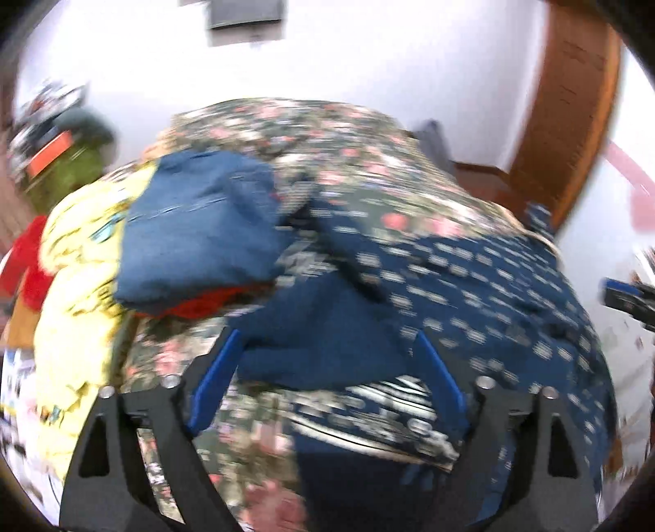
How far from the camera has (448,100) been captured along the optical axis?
51.16 inches

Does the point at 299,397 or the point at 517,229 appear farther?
the point at 517,229

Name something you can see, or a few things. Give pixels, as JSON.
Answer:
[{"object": "yellow blanket", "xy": [77, 287]}]

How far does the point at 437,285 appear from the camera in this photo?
0.798 ft

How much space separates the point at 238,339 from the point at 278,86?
1441mm

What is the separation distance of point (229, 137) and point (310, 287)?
443 millimetres

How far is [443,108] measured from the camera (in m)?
1.351

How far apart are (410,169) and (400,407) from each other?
544mm

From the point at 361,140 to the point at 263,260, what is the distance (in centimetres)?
44.6

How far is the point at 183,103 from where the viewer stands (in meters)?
1.011

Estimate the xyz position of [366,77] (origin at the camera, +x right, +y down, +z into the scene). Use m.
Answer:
(0.222, -1.077, 1.146)

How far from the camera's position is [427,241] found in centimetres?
27.6

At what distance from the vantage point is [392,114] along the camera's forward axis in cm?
135.9

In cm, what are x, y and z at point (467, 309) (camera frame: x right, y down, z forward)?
(14.3, 4.7, 22.7)

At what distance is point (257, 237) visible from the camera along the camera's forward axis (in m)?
0.250

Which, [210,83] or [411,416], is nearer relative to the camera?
[411,416]

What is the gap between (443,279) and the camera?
247 millimetres

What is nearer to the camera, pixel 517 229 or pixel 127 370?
pixel 127 370
